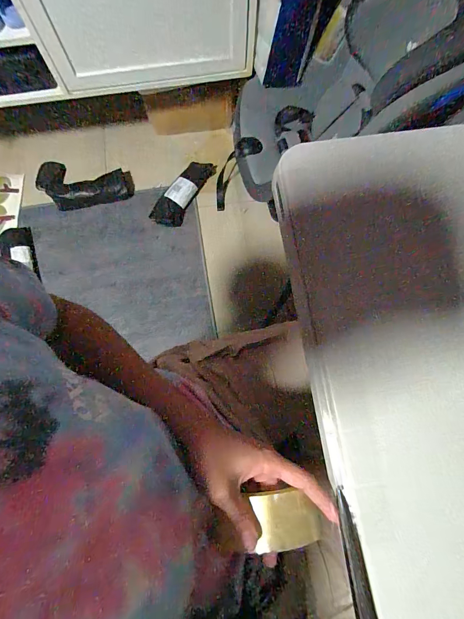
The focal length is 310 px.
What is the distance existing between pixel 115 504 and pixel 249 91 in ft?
4.003

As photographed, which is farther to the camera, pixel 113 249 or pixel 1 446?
pixel 113 249

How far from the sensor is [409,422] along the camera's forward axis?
0.482 metres

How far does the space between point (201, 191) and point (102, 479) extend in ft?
3.702

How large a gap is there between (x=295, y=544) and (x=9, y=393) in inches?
11.20

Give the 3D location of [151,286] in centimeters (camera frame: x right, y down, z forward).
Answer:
(-28.9, -8.4, 112.6)

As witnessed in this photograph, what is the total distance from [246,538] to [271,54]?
1177 millimetres

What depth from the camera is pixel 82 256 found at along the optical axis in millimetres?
1165

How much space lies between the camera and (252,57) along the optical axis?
93.1 cm

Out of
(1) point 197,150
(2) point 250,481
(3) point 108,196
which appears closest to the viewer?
(2) point 250,481

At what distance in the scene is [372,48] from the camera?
88.0cm

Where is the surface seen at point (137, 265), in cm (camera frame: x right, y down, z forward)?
(-34.9, -16.2, 115.3)

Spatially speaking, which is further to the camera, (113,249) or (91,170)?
(91,170)

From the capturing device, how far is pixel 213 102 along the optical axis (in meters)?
1.132

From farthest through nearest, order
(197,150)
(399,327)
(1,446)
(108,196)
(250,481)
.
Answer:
(197,150) → (108,196) → (399,327) → (250,481) → (1,446)

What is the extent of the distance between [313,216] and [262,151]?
26.30 inches

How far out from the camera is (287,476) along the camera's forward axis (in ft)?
1.035

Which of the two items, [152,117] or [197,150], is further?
[197,150]

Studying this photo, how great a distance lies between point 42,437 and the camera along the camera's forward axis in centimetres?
19.3

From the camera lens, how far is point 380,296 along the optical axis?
52.7cm

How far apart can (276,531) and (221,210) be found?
107.6 cm

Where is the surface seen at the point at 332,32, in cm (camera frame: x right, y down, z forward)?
(28.2, -77.4, 87.6)

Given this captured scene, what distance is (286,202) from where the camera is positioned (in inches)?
17.94
